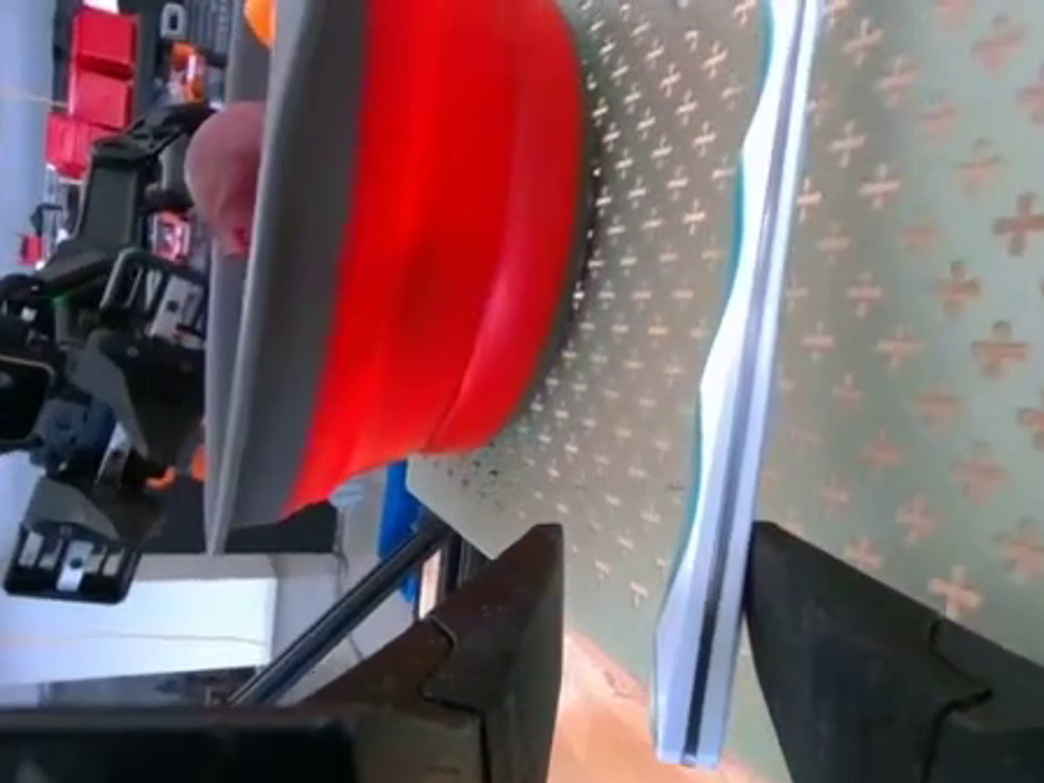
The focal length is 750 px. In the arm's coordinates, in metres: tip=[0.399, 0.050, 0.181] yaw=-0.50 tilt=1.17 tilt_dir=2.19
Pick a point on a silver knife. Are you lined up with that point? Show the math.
Silver knife: pixel (725, 467)
Going straight down, the gripper lands at: (689, 549)
Error right in the image ≈ 0.002 m
Error up in the image ≈ 0.013 m
Image right, in the arm's axes = (cos(yaw), sin(yaw)) = (cos(-0.50), sin(-0.50)) = (0.878, -0.479)
Image up, in the arm's axes = (-sin(yaw), cos(yaw)) = (0.479, 0.878)
Move = error right × image right + error up × image up = 0.002 × (0.878, -0.479) + 0.013 × (0.479, 0.878) = (0.008, 0.010) m
Target = tip + move = (0.399, 0.050) + (0.008, 0.010) = (0.407, 0.060) m
Distance to move = √(0.008² + 0.010²) = 0.013 m
Lined up (within 0.02 m)? 0.013 < 0.02, so yes
